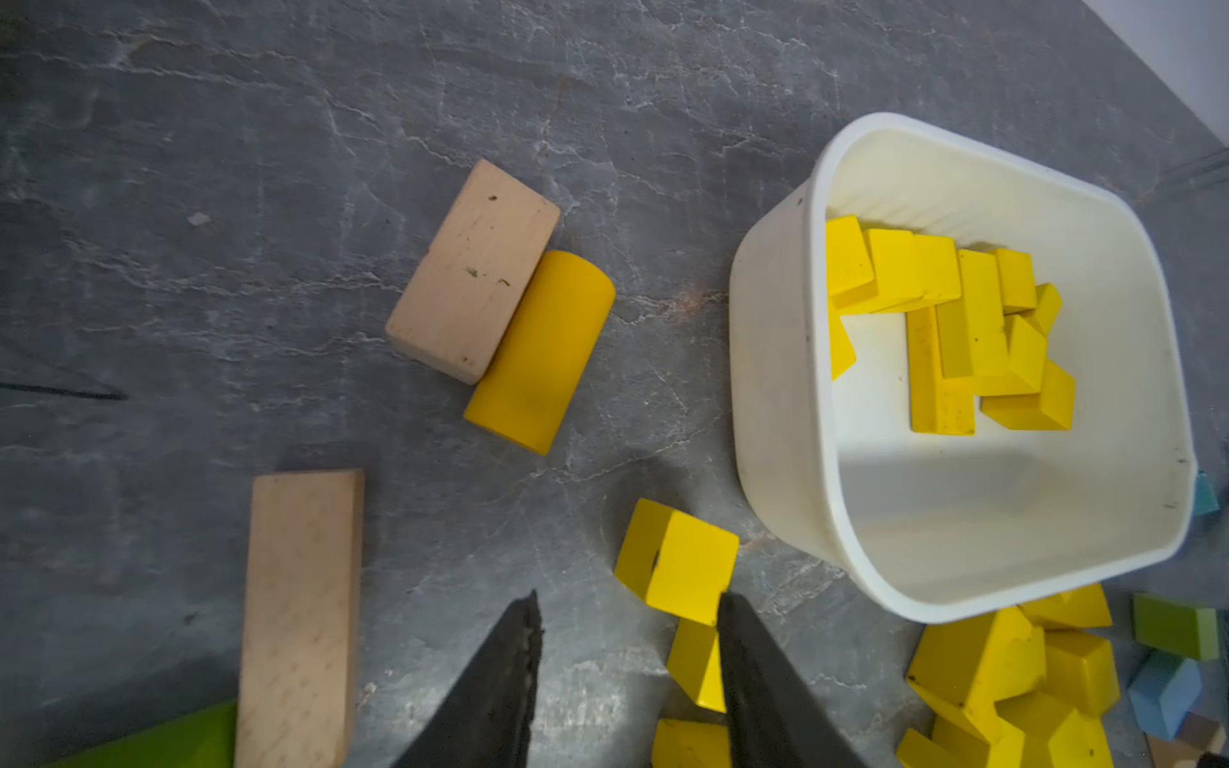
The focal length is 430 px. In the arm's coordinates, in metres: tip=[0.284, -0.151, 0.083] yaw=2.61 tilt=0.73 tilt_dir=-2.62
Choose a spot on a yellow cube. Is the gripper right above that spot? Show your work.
Yellow cube: pixel (676, 555)
Going straight down, the gripper lands at: (543, 553)
Error right in the picture ≈ 0.037 m
Error up in the picture ≈ 0.002 m
Picture right, in the arm's axes = (cos(yaw), sin(yaw)) = (cos(2.61), sin(2.61)) = (-0.862, 0.507)
Picture up, in the arm's axes = (-sin(yaw), cos(yaw)) = (-0.507, -0.862)
Move = error right · picture right + error up · picture up = 0.037 · (-0.862, 0.507) + 0.002 · (-0.507, -0.862) = (-0.033, 0.017) m
Goal = tip + move = (0.284, -0.151) + (-0.033, 0.017) = (0.251, -0.134) m
Distance to move = √((-0.033)² + 0.017²) = 0.037 m
Lined up (within 0.02 m)? 0.037 ≥ 0.02, so no
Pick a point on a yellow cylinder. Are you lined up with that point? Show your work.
Yellow cylinder: pixel (527, 388)
Going straight down, the gripper lands at: (543, 553)
Error right in the picture ≈ -0.013 m
Error up in the picture ≈ 0.053 m
Picture right, in the arm's axes = (cos(yaw), sin(yaw)) = (cos(2.61), sin(2.61)) = (-0.862, 0.507)
Picture up, in the arm's axes = (-sin(yaw), cos(yaw)) = (-0.507, -0.862)
Move = error right · picture right + error up · picture up = -0.013 · (-0.862, 0.507) + 0.053 · (-0.507, -0.862) = (-0.016, -0.052) m
Goal = tip + move = (0.284, -0.151) + (-0.016, -0.052) = (0.268, -0.203) m
Distance to move = √((-0.016)² + (-0.052)²) = 0.054 m
Lined up (within 0.02 m)? 0.054 ≥ 0.02, so no
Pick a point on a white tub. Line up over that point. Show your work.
White tub: pixel (962, 526)
Going straight down, the gripper lands at: (543, 553)
Error right in the picture ≈ 0.216 m
Error up in the picture ≈ -0.004 m
Picture right, in the arm's axes = (cos(yaw), sin(yaw)) = (cos(2.61), sin(2.61)) = (-0.862, 0.507)
Picture up, in the arm's axes = (-sin(yaw), cos(yaw)) = (-0.507, -0.862)
Move = error right · picture right + error up · picture up = 0.216 · (-0.862, 0.507) + (-0.004) · (-0.507, -0.862) = (-0.184, 0.113) m
Goal = tip + move = (0.284, -0.151) + (-0.184, 0.113) = (0.100, -0.038) m
Distance to move = √((-0.184)² + 0.113²) = 0.216 m
Lined up already (within 0.02 m)? 0.216 ≥ 0.02, so no
